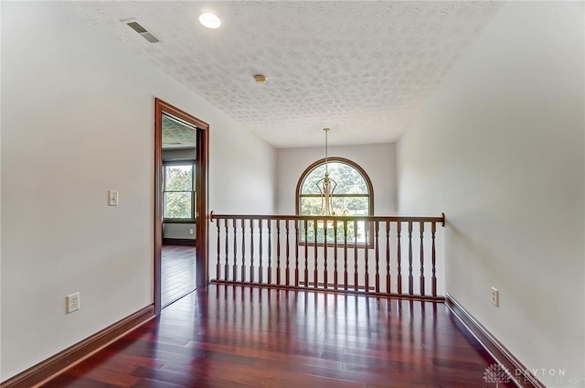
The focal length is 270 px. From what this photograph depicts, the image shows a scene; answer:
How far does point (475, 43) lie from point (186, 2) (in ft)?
6.78

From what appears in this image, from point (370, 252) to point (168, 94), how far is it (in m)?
4.90

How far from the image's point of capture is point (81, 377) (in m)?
1.61

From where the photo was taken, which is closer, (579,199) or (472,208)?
(579,199)

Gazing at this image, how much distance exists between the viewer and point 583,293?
3.77ft

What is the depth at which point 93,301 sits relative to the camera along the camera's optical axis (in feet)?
6.28

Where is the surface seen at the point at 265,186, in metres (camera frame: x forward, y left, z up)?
(5.57, 0.56, 0.16)

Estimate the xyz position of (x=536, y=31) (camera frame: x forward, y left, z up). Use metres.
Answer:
(1.40, -1.27, 0.84)

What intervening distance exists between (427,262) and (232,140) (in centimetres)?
325

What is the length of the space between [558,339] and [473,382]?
20.0 inches

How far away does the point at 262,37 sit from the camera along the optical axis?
6.63 feet

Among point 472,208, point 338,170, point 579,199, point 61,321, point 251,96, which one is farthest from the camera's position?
point 338,170

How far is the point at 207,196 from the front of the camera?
10.9ft

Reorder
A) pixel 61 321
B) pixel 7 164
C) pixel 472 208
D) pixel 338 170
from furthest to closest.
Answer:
1. pixel 338 170
2. pixel 472 208
3. pixel 61 321
4. pixel 7 164

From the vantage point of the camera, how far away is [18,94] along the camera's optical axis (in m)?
1.49

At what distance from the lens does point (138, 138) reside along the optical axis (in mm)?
2311

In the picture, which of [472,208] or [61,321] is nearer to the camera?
[61,321]

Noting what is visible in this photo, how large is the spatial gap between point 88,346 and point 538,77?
316 centimetres

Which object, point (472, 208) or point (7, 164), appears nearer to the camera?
point (7, 164)

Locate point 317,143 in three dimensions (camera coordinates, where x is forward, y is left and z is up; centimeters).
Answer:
(574, -54, 109)

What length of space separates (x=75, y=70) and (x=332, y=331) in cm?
263

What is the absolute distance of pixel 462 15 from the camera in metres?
1.76

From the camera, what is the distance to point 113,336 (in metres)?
2.02
